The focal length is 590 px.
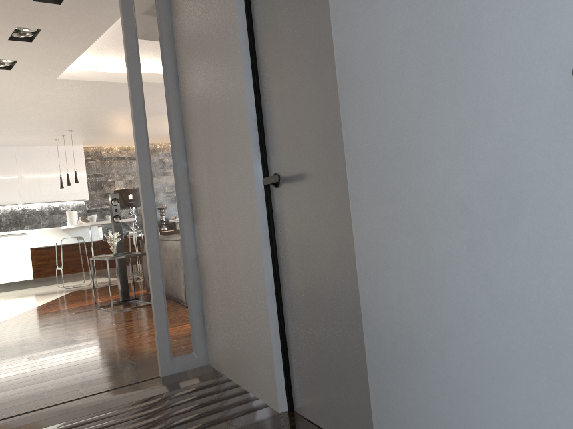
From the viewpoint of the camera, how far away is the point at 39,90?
6981 millimetres

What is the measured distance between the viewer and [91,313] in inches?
252

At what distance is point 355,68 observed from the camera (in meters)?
1.29

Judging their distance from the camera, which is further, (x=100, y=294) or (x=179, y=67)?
(x=100, y=294)

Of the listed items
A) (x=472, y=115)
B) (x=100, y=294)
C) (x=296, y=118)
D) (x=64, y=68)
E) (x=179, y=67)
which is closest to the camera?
(x=472, y=115)

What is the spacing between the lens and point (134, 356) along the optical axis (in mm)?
3983

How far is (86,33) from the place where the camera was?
16.8 feet

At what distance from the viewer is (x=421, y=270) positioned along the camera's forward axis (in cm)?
113

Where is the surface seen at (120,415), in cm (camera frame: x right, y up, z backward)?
(-74, -90, -274)

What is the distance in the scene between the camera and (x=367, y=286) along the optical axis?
1331mm

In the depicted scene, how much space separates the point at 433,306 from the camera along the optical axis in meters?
1.10

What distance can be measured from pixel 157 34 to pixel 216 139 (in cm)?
94

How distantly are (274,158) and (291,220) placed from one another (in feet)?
0.91

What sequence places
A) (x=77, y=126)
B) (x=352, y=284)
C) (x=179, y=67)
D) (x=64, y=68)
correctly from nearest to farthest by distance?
(x=352, y=284), (x=179, y=67), (x=64, y=68), (x=77, y=126)

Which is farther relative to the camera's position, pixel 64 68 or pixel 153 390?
pixel 64 68

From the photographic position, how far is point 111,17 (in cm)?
479

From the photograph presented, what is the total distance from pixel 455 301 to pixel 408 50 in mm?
481

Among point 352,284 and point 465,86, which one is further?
point 352,284

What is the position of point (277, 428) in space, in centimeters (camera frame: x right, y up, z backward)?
(-3, -83, -229)

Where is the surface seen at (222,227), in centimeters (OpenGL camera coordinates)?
(-31, -6, -296)

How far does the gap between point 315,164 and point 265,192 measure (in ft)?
1.53

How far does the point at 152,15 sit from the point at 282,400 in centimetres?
226

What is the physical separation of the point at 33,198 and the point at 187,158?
8495 millimetres
